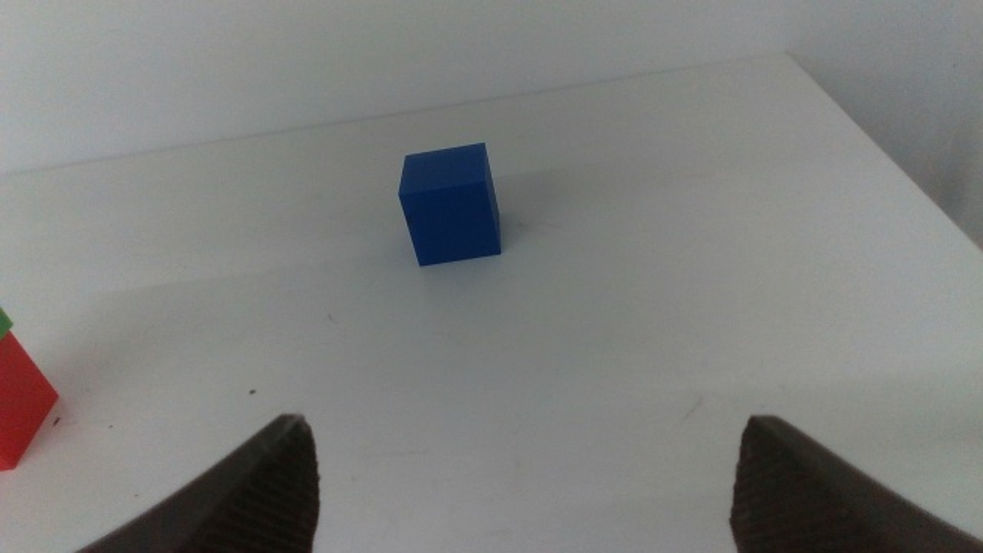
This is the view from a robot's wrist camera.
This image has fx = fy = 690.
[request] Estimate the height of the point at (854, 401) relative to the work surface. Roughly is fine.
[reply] 0 mm.
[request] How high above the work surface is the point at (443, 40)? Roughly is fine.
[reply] 57 mm.
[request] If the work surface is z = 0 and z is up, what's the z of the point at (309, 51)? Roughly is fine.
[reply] 66 mm.
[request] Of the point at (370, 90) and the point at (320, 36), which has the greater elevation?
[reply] The point at (320, 36).
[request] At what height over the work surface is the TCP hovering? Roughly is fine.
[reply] 134 mm.
